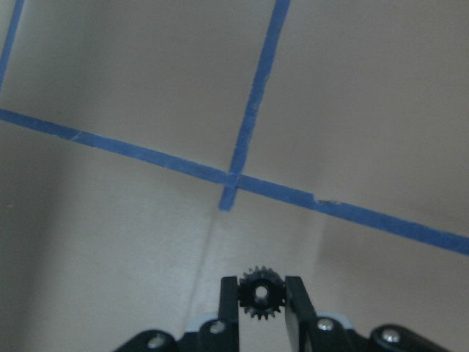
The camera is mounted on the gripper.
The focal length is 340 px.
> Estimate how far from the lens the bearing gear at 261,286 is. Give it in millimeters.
approximately 148 mm
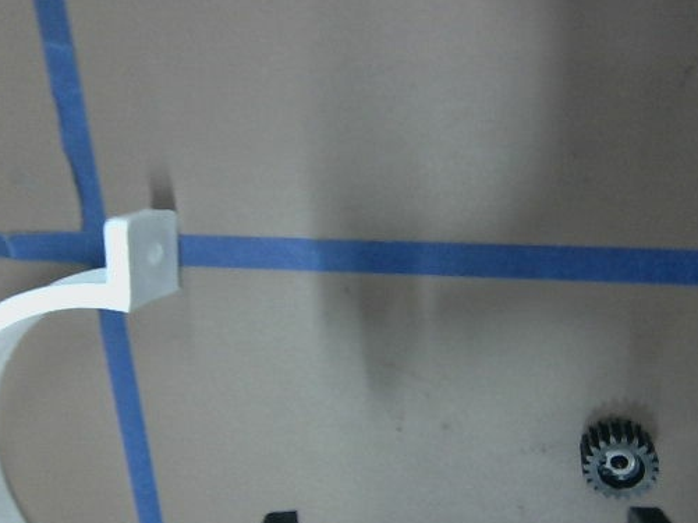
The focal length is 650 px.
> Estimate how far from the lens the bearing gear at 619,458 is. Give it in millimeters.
approximately 189 mm
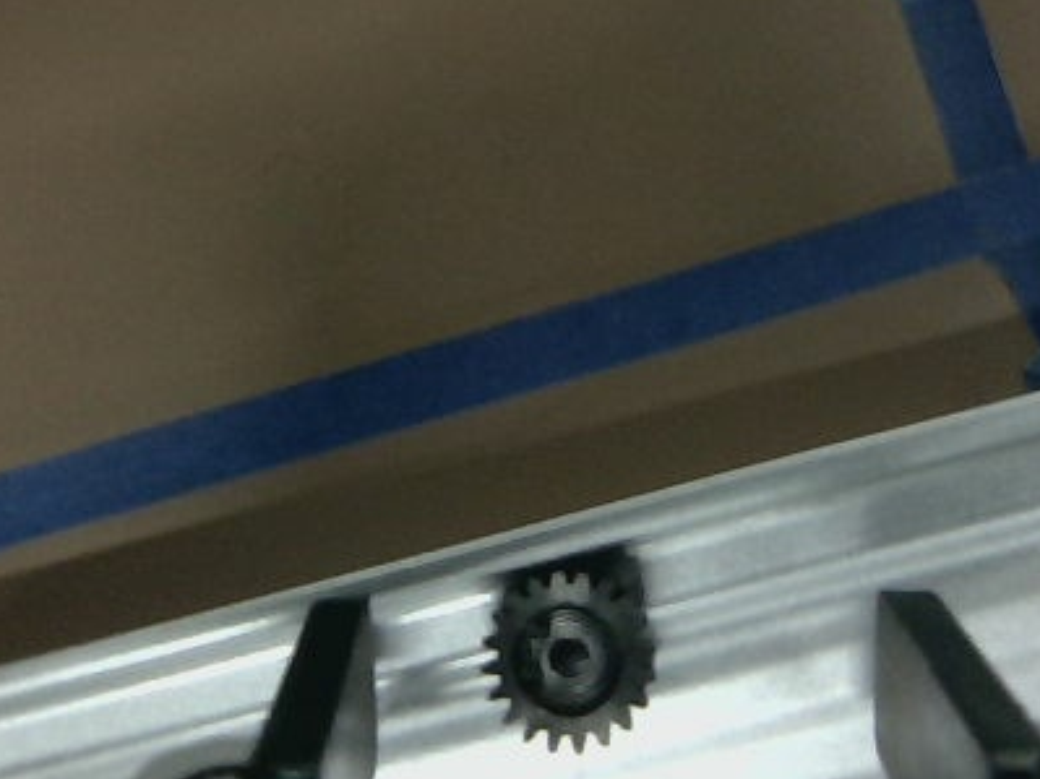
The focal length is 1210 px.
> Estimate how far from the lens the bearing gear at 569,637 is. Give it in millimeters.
approximately 151 mm
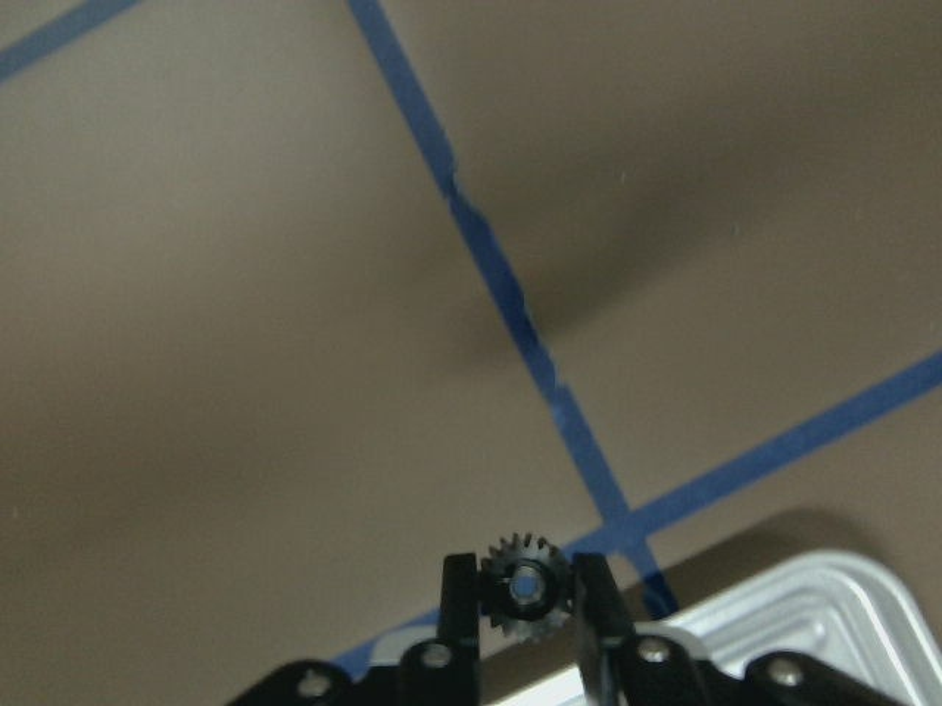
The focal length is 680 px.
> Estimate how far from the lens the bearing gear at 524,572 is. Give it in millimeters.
approximately 147 mm
